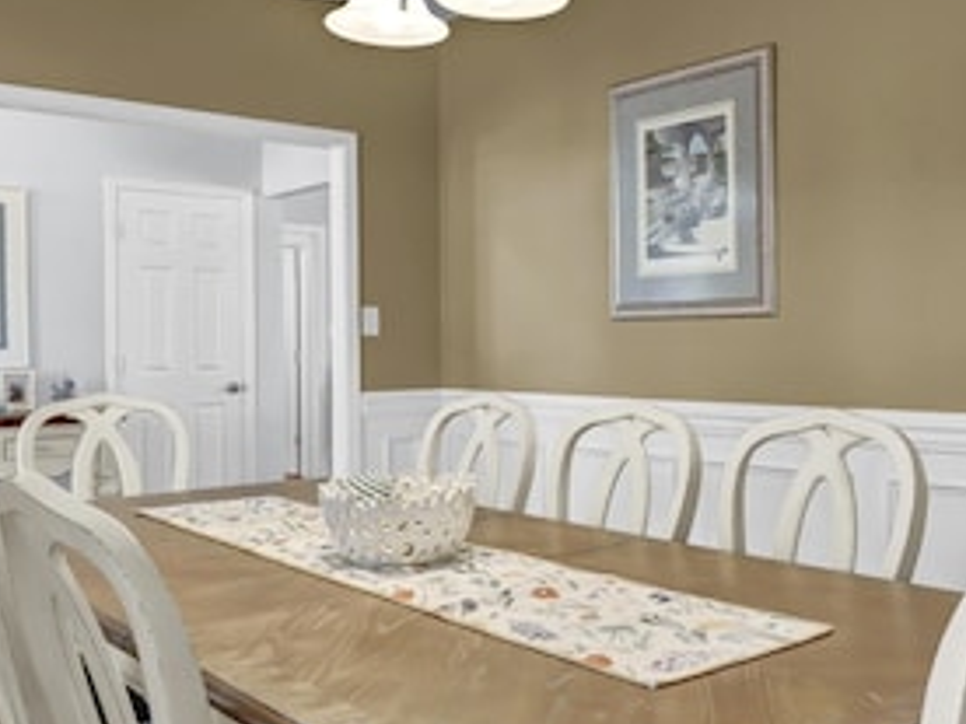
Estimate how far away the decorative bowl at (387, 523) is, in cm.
189.6
